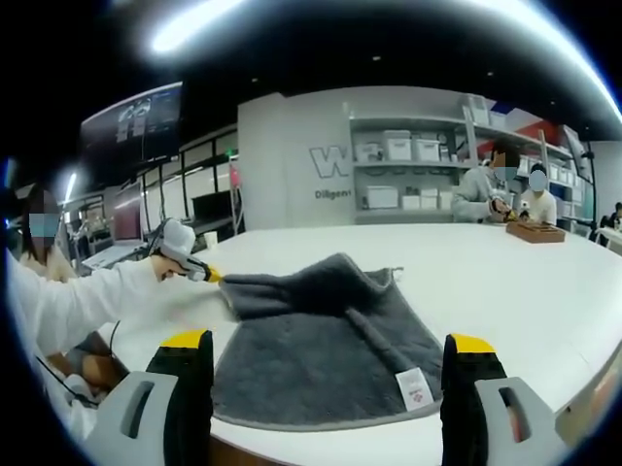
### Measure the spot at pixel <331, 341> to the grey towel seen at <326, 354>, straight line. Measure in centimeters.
Around 2.9 cm, point to point.

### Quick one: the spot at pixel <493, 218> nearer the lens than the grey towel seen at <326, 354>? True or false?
False.

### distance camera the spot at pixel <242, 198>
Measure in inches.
It's about 109.9 in away.

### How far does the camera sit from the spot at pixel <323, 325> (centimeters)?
About 32.0 cm from the camera.

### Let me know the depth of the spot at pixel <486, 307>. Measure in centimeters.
Around 29.7 cm.

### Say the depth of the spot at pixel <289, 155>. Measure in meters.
2.769 m, roughly.

